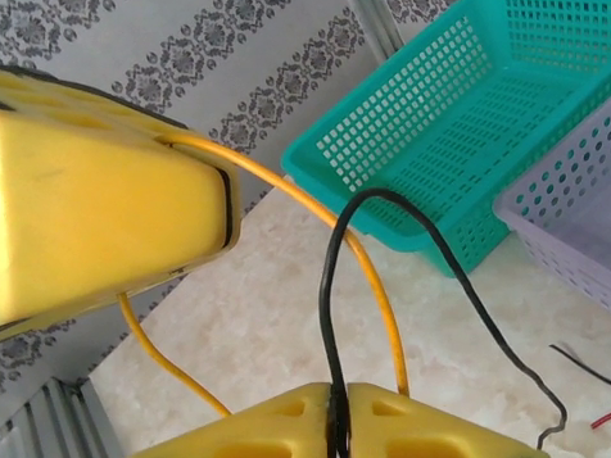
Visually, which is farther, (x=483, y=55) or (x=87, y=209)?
(x=483, y=55)

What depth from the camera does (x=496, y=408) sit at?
376 mm

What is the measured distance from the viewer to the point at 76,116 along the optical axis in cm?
9.4

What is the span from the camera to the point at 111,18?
626mm

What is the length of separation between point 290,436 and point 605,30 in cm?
57.1

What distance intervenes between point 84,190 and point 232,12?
2.279 ft

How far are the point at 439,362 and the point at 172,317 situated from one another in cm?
37.4

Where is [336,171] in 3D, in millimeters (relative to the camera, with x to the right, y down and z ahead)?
(38, -69, 602)

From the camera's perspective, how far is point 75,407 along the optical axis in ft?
2.182

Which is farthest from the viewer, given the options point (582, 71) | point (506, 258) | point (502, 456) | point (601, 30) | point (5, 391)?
point (5, 391)

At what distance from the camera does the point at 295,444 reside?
0.229 feet

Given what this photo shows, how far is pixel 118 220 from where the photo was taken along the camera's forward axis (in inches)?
3.33

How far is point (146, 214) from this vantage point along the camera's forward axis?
0.282 ft

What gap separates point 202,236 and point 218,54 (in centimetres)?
68.0

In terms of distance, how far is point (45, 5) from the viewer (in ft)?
1.921

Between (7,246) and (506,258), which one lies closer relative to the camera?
(7,246)

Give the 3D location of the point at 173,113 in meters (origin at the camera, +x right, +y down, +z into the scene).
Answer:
(-0.181, -0.160, 0.706)
